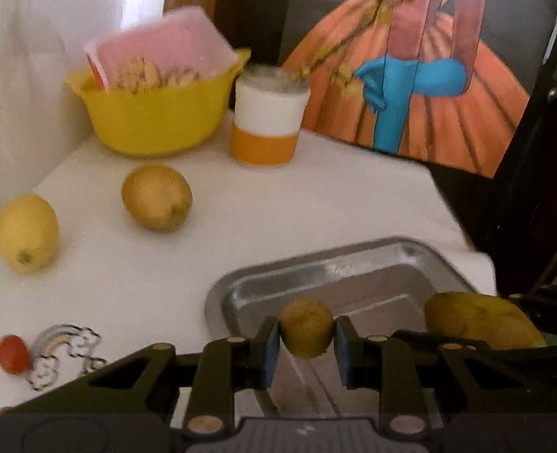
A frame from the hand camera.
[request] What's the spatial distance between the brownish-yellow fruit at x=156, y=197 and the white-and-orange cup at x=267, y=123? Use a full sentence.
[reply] distance from the brownish-yellow fruit at x=156, y=197 to the white-and-orange cup at x=267, y=123 is roughly 15.7cm
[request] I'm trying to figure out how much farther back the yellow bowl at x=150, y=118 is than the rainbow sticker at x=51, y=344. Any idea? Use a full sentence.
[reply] Measured from the camera, the yellow bowl at x=150, y=118 sits behind the rainbow sticker at x=51, y=344 by 13.9cm.
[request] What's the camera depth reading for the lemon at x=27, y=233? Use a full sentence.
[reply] Seen from the camera, the lemon at x=27, y=233 lies at a depth of 19.4cm.
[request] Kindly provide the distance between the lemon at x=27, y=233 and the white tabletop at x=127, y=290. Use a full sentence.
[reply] The white tabletop at x=127, y=290 lies at a distance from the lemon at x=27, y=233 of about 8.6cm.
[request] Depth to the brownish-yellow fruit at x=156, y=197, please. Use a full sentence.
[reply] In camera coordinates, the brownish-yellow fruit at x=156, y=197 has a depth of 25.2cm.
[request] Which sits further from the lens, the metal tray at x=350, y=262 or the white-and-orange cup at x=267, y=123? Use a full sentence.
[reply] Between the white-and-orange cup at x=267, y=123 and the metal tray at x=350, y=262, the one lying at greater depth is the white-and-orange cup.
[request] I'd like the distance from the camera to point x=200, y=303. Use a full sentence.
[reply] Point x=200, y=303 lies at roughly 22.7cm from the camera.
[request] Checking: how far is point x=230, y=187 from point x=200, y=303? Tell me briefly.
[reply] Straight-line distance, point x=230, y=187 to point x=200, y=303: 15.3cm.
